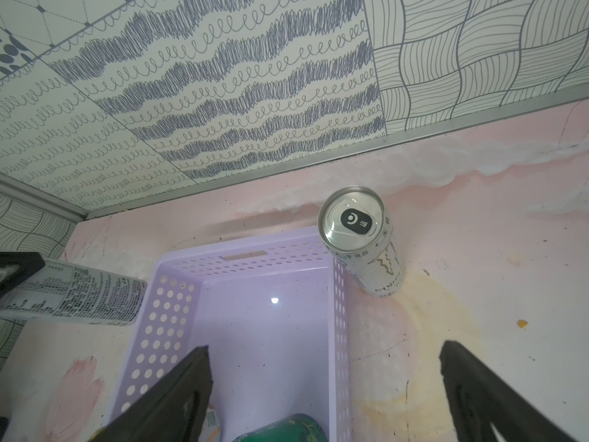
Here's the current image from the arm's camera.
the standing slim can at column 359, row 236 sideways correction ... 0.025 m to the right
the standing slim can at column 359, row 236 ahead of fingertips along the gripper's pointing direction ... 0.094 m
